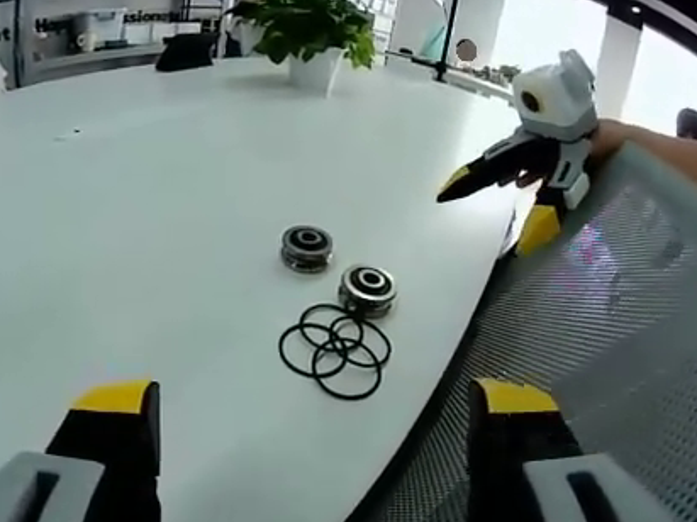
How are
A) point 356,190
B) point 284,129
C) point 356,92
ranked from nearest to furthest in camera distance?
point 356,190
point 284,129
point 356,92

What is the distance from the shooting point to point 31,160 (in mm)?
333

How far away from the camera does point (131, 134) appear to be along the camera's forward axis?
0.445 metres

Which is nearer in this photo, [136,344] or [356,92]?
[136,344]

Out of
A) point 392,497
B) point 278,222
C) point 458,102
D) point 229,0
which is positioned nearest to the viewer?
point 392,497

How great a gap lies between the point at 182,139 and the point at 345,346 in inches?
15.81

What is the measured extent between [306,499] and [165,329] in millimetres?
138

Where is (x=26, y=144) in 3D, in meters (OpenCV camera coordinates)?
(-0.497, -0.163, 0.363)

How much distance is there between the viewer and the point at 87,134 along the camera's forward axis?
1.391 ft

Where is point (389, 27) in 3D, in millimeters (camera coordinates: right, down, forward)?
(621, -3243, 4244)

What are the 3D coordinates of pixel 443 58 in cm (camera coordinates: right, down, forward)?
(62.1, -125.7, 194.4)

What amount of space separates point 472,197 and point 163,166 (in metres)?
0.415

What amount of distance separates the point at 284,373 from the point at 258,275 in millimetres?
92

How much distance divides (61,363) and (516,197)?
0.613 meters

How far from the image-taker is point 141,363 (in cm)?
18.6

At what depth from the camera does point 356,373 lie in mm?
220

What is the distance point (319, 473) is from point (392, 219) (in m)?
0.278

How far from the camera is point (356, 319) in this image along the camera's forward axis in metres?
0.257

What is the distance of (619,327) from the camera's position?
0.160 meters

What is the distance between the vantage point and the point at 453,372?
25.0cm

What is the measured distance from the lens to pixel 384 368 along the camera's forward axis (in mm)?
228

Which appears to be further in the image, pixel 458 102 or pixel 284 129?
pixel 458 102

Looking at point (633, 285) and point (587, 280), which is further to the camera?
point (587, 280)
